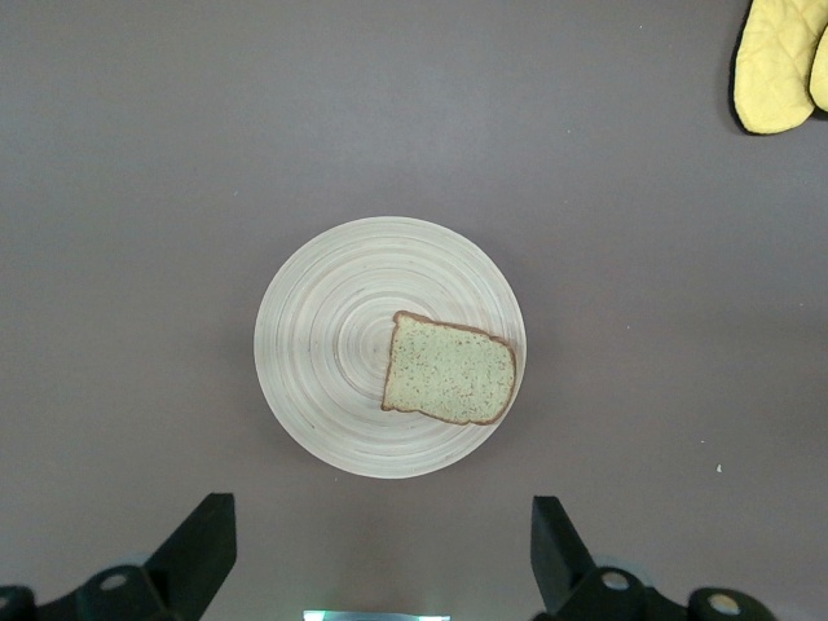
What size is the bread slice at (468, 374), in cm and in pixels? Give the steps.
Actual span: about 13.7 cm
Edge pixels: (390, 359), (513, 384)
Span in pixels = sqrt((513 - 390)^2 + (384 - 359)^2) = 126 px
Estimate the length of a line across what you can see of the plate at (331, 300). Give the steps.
Actual span: about 29.4 cm
Edge pixels: (296, 440), (483, 253)
Span in pixels = sqrt((483 - 296)^2 + (440 - 253)^2) = 264 px
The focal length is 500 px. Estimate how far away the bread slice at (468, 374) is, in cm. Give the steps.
Distance from the camera = focal length * actual span / span in pixels = 500 * 13.7 / 126 = 54.4 cm
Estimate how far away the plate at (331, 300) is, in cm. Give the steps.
Distance from the camera = focal length * actual span / span in pixels = 500 * 29.4 / 264 = 55.7 cm
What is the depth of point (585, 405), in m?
0.606
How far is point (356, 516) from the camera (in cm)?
63.0
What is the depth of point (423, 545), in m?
0.639
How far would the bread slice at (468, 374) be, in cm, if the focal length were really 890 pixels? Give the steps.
Distance from the camera = focal length * actual span / span in pixels = 890 * 13.7 / 126 = 96.8 cm
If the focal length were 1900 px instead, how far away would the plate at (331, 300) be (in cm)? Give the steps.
Distance from the camera = focal length * actual span / span in pixels = 1900 * 29.4 / 264 = 211.6 cm
